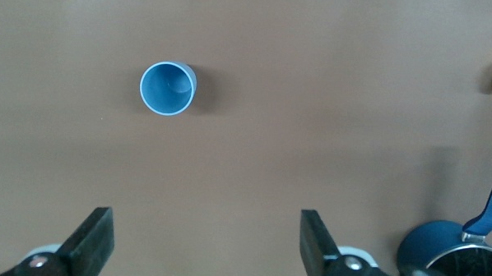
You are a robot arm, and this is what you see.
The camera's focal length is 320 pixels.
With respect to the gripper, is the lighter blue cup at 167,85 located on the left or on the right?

I'm going with left.

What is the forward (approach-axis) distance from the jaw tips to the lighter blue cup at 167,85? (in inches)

I'd say 15.7 inches.

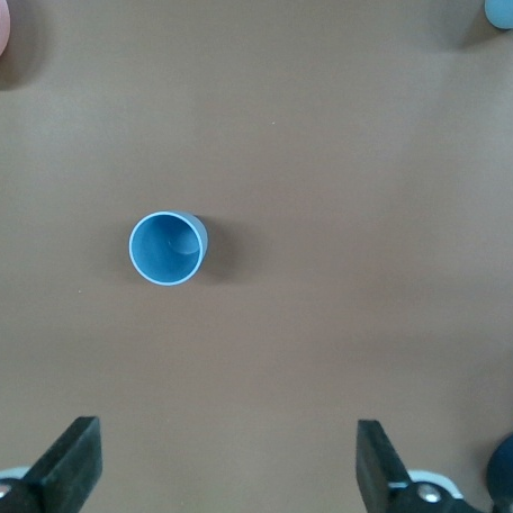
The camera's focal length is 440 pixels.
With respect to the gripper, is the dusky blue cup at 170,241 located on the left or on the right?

I'm going with left.

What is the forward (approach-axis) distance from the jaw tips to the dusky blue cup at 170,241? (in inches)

I'd say 15.8 inches.

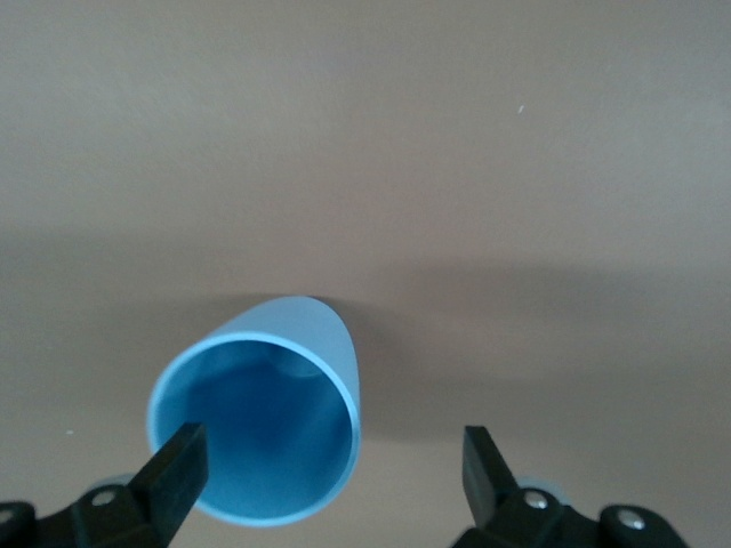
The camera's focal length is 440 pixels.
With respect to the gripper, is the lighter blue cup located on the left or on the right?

I'm going with left.

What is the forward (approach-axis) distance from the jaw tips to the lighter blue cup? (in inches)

I'd say 3.6 inches.

